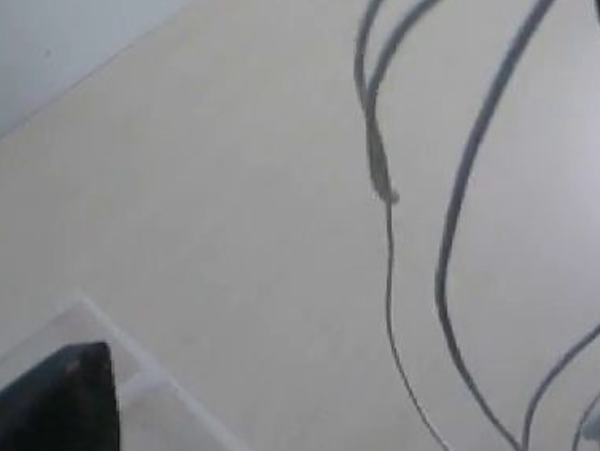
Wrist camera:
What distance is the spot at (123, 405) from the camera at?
50.2 centimeters

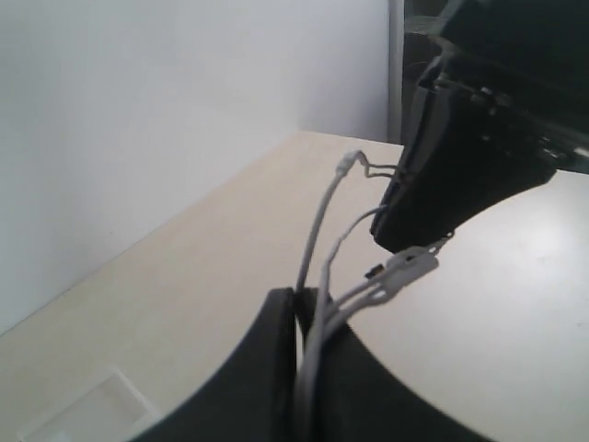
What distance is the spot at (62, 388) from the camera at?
52.3 centimeters

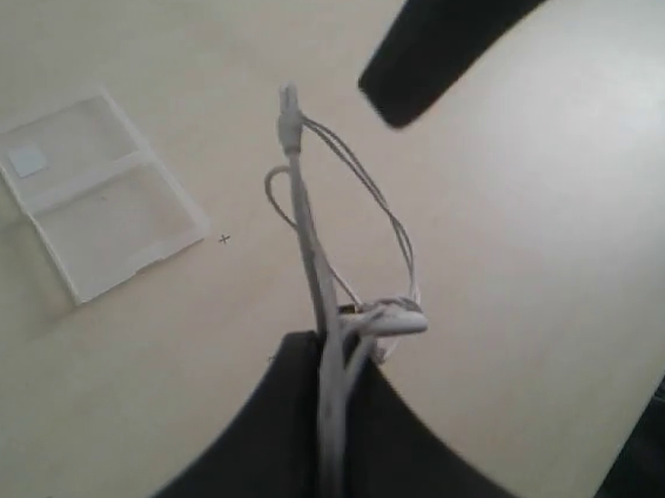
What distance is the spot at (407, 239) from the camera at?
48.5 centimeters

